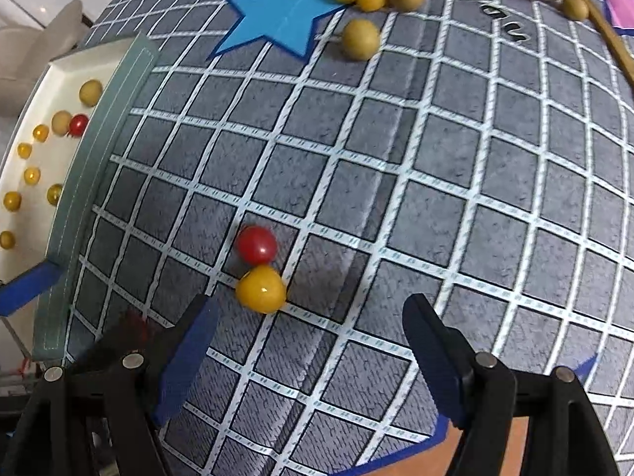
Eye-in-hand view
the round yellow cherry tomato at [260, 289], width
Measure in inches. around 0.9 inches
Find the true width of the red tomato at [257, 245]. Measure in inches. around 0.8 inches
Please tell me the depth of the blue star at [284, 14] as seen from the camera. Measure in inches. around 7.9 inches
